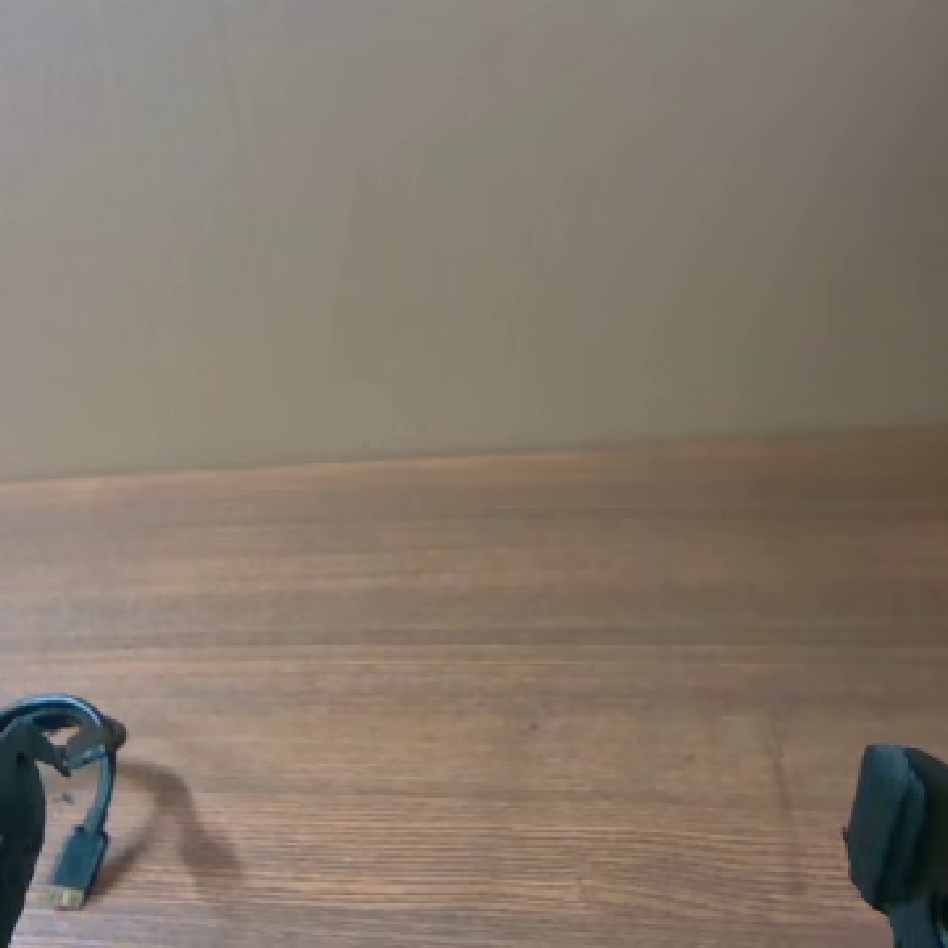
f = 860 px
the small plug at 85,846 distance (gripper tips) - 12in.
